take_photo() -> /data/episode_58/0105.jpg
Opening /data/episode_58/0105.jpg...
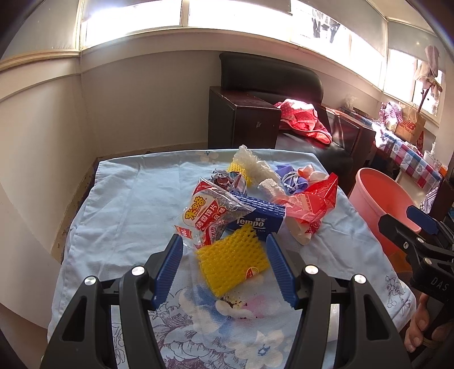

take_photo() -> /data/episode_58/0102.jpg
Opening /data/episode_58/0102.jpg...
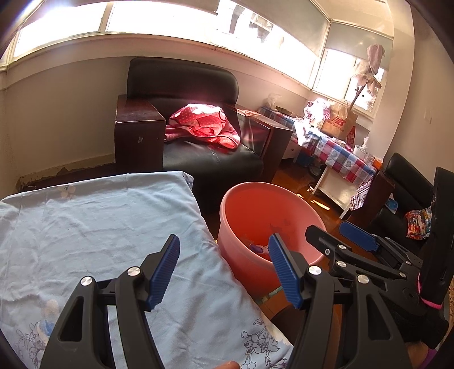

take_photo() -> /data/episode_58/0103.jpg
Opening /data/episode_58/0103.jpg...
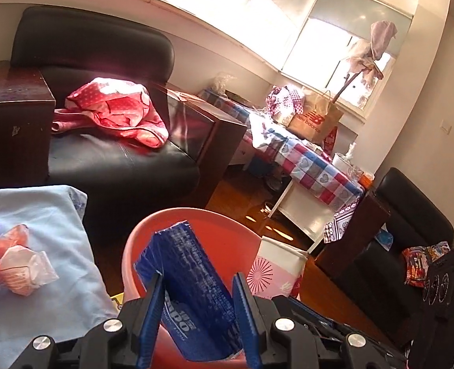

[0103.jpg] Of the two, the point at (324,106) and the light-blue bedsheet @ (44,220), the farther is the point at (324,106).
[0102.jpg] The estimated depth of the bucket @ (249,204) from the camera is four hundred eight millimetres.
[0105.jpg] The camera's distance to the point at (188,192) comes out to two hundred ninety-two millimetres.
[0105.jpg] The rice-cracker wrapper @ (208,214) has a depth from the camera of one hundred seventy-four millimetres.
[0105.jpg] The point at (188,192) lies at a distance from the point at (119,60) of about one thousand one hundred fifty-five millimetres.
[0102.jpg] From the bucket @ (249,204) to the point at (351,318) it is three hundred sixty-two millimetres.
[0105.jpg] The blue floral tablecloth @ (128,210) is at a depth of two hundred fifty millimetres.
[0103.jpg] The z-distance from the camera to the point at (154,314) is eighty-four millimetres.
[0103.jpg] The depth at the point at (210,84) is one thousand seven hundred seventy-three millimetres.
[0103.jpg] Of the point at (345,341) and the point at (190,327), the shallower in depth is the point at (345,341).
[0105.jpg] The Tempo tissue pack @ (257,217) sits two hundred two millimetres from the camera.
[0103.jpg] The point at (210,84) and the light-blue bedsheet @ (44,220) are one thousand seven hundred forty-three millimetres apart.
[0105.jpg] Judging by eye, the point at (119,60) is seven hundred twenty-nine millimetres from the camera.
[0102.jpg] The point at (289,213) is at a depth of four hundred eight millimetres.
